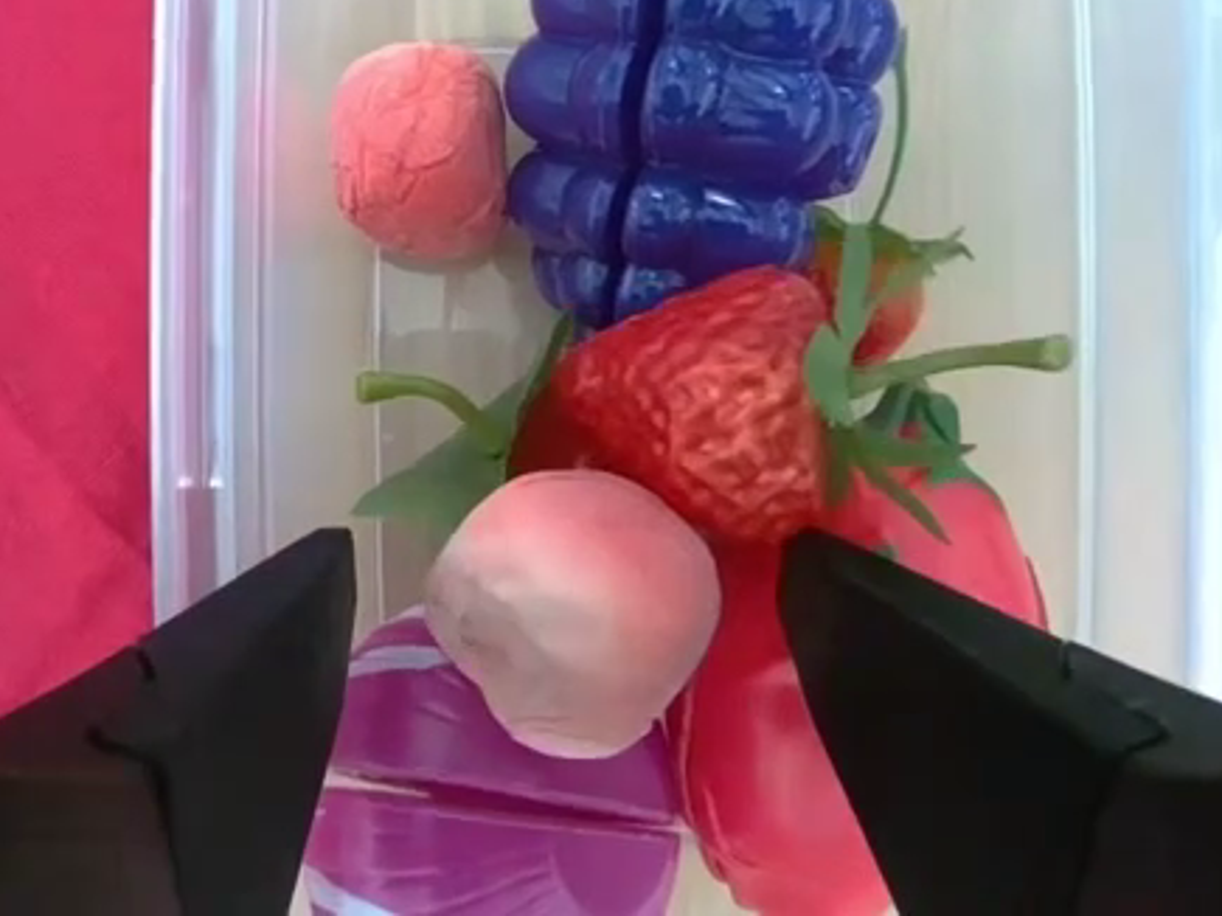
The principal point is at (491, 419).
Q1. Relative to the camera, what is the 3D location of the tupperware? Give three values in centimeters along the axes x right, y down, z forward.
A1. (-4.3, -1.4, 14.1)

